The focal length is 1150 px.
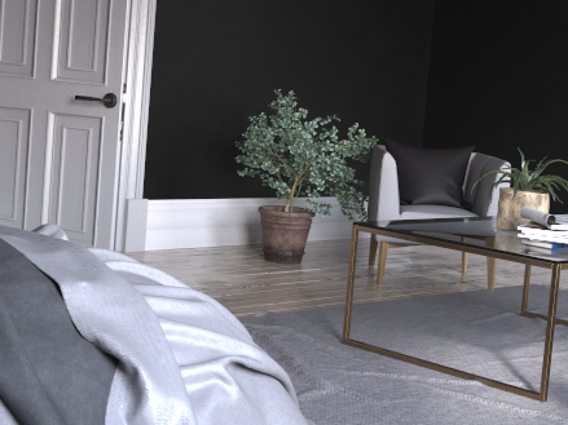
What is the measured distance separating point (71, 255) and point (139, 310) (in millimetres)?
293

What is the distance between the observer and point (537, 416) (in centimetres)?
423

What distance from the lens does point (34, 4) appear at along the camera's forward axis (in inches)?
248

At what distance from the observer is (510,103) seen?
8726mm

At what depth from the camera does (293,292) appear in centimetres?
642

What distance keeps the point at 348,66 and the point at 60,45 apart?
2962 mm

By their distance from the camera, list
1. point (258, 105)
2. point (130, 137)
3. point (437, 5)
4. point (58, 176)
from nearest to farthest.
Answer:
point (58, 176) < point (130, 137) < point (258, 105) < point (437, 5)

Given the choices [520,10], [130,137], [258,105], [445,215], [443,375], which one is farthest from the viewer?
[520,10]

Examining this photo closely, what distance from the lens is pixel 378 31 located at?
28.9 ft

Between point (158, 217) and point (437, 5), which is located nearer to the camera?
point (158, 217)

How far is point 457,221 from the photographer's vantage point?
18.0ft

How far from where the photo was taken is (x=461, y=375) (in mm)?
4728

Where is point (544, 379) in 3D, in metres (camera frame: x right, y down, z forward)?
(1.02, 0.65, 4.44)

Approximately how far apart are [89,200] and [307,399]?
7.68ft

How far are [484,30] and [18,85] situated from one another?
4.00 metres

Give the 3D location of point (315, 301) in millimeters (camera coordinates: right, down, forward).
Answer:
(170, 481, 6209)

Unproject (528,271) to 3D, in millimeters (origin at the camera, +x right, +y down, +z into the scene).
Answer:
(1328, 324, 6159)

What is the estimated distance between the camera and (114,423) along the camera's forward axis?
96.2 inches

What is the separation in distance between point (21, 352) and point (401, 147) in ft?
16.7

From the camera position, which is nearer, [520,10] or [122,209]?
[122,209]

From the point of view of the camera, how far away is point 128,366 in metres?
2.49

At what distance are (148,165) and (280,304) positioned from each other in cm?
183

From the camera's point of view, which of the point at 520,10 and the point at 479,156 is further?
the point at 520,10
